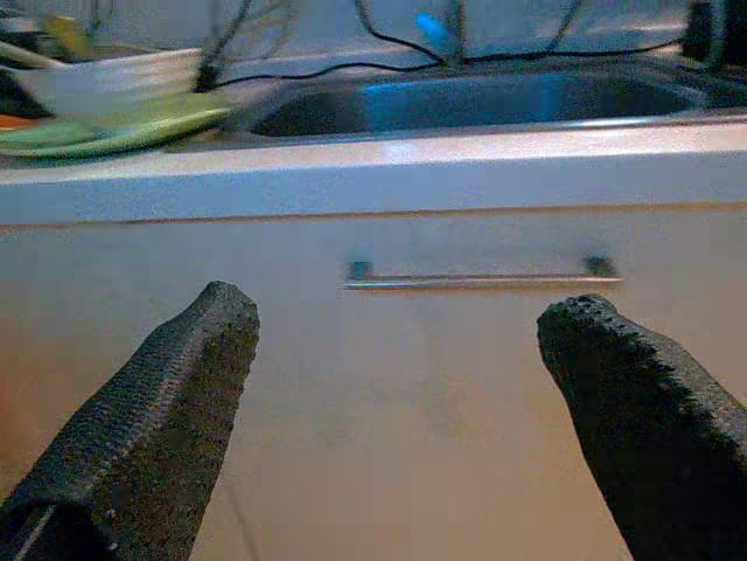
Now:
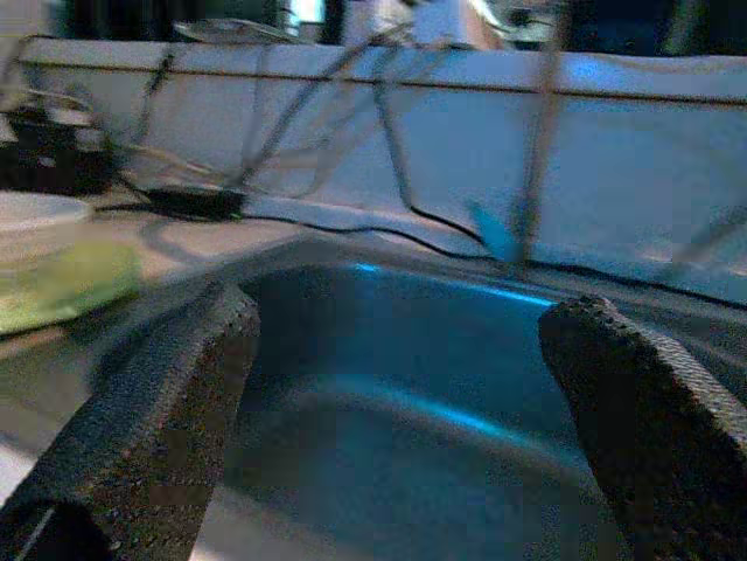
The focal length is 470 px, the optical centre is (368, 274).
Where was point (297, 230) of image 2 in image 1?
[276, 83]
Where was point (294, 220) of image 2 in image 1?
[272, 75]
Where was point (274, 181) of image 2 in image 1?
[244, 47]
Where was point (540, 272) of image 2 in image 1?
[477, 65]
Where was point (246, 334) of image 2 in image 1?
on the gripper
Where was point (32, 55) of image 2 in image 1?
out of view
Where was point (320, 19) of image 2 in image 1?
out of view
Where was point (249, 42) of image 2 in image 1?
out of view
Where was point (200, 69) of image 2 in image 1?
out of view
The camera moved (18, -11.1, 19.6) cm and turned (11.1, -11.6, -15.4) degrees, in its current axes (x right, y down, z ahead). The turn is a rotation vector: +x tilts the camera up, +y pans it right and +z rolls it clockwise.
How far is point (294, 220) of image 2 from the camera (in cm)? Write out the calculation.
Match in image 1: (272, 75)
Lens distortion: small
Corrected for the turn = (272, 75) rotated by (-11.1, 11.6, 15.4) degrees = (411, 172)
Disparity in x = 411 - 294 = 117 px
Pixels from centre = 411 - 368 = 43 px
Depth = (focal length * move right - pixels from centre * move ahead) / disparity = (470 * 18 - 43 * 19.6) / 117 = (8460 - 842.8) / 117 = 7617.2 / 117 = 65.1 cm
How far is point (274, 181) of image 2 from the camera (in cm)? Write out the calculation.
Match in image 1: (244, 47)
Lens distortion: small
Corrected for the turn = (244, 47) rotated by (-11.1, 11.6, 15.4) degrees = (393, 143)
Disparity in x = 393 - 274 = 119 px
Pixels from centre = 393 - 368 = 25 px
Depth = (focal length * move right - pixels from centre * move ahead) / disparity = (470 * 18 - 25 * 19.6) / 119 = (8460 - 490) / 119 = 7970 / 119 = 67.0 cm
